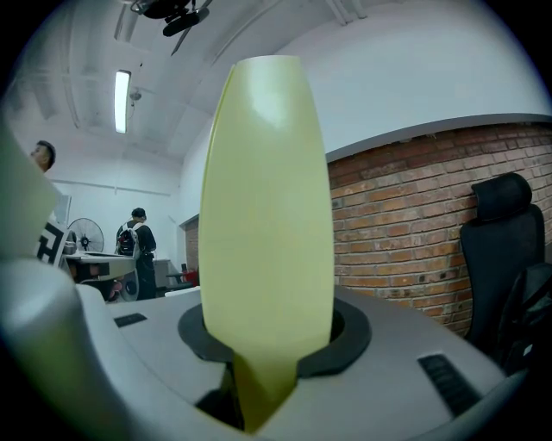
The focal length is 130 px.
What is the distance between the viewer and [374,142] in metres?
0.462

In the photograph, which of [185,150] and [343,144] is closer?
[343,144]

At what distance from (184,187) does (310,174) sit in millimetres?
2926

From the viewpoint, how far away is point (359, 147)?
1.670ft

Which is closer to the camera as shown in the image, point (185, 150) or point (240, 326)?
point (240, 326)

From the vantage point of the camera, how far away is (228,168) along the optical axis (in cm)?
6.1

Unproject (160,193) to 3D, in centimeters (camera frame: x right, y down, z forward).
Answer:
(-253.5, -51.7, 228.3)

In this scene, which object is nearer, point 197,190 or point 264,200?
point 264,200

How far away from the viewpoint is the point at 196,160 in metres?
1.840

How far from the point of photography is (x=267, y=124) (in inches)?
2.59

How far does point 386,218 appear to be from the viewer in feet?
1.644

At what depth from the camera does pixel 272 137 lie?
65 millimetres

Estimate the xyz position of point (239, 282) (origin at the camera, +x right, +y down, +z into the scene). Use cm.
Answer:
(-1.7, 3.0, 5.5)

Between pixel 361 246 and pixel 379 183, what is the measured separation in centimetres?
32.4

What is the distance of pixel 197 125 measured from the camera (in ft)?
5.948

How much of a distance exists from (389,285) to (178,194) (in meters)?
3.588

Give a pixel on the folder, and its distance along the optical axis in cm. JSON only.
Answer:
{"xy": [266, 208], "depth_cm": 6.0}

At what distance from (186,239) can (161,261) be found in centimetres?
69.1
